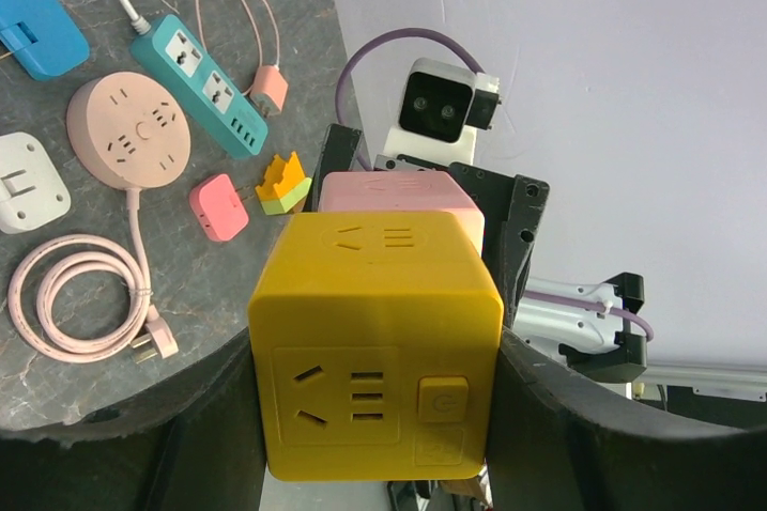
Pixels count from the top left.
Q1. Scrolling through this picture from its lower end, which of the pink plug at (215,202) or the yellow cube adapter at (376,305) do you come across first?
A1. the yellow cube adapter

Q2. In the camera's image, would moving the pink cube at (356,191) straight to the right head it toward the pink plug?
A2. no

Q3. Relative to the pink cube at (356,191), does the pink plug belong to the foreground or the background of the shot?
A3. the background

Q4. From the camera's perspective, is 'to the left of the pink plug' a wrong description of where the pink cube at (356,191) is?
A4. yes

Q5. A laser rangefinder at the camera fires one pulse that strikes both the pink plug and the pink cube at (356,191). Does the reflection off the pink plug come back later?
A5. yes

